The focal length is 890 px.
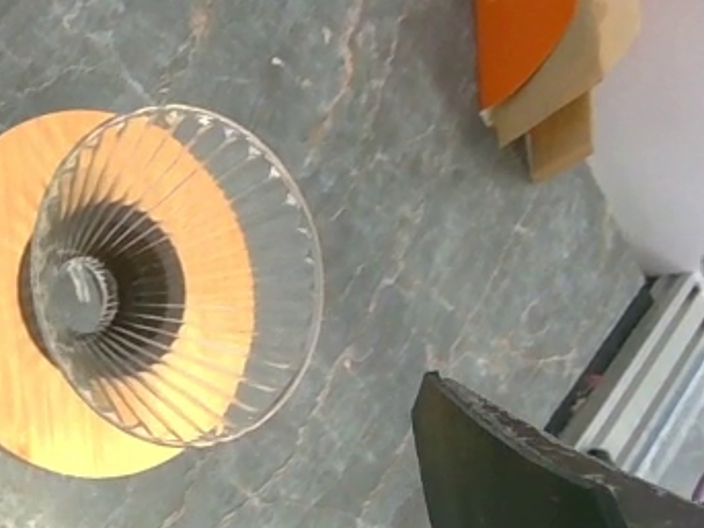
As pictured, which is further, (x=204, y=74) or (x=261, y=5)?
(x=261, y=5)

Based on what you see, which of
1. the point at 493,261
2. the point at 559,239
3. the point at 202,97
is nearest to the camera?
the point at 202,97

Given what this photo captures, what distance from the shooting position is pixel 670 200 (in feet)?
2.642

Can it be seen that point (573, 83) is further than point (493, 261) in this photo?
No

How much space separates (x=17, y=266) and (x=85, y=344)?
0.034 metres

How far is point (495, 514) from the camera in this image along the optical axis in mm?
118

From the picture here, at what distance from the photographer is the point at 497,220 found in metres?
0.662

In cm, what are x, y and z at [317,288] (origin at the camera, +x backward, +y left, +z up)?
(-27.6, 1.2, -0.8)

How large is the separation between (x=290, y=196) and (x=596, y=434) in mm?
504

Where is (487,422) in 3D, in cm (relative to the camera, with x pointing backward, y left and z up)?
(-12.4, -1.7, -2.1)

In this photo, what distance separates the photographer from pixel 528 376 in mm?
665

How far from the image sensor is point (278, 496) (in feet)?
1.635

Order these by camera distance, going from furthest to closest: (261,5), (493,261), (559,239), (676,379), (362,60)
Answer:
(676,379) > (559,239) > (493,261) > (362,60) > (261,5)

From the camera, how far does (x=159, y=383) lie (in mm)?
287

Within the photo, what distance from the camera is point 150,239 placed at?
29.1cm

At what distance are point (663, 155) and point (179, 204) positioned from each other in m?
0.581

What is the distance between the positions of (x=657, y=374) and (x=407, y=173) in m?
0.309

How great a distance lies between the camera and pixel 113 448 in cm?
27.4

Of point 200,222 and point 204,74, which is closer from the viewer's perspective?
point 200,222

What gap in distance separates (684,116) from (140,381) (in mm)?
591

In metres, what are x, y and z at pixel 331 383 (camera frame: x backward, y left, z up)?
(-0.536, 0.014, -0.071)

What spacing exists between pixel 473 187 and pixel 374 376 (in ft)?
0.546

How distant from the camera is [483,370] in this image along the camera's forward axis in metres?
0.633
